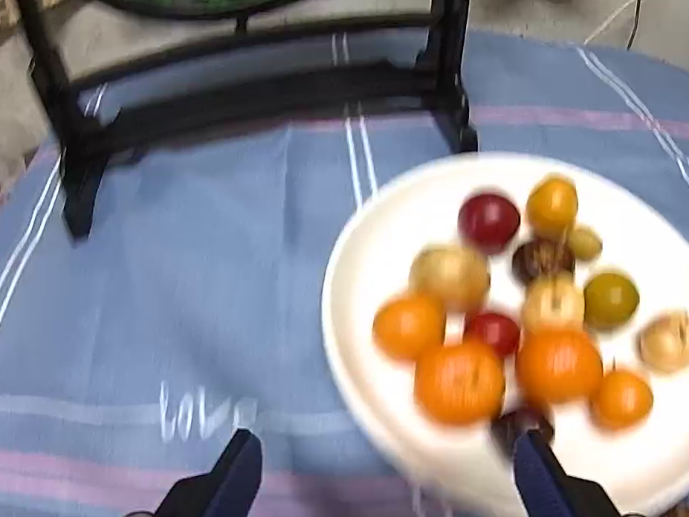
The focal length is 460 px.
Find the true width of the orange located at (458,379).
[A] 2 centimetres
[B] 8 centimetres
[C] 4 centimetres
[D] 1 centimetre
Answer: C
Any idea how far the orange located at (458,379) is from the white plate located at (647,467)?
[A] 40 centimetres
[B] 22 centimetres
[C] 12 centimetres
[D] 73 centimetres
Answer: C
Which lies at the greater depth: the white plate or the dark fruit located at (490,219)?
[A] the white plate
[B] the dark fruit
Answer: B
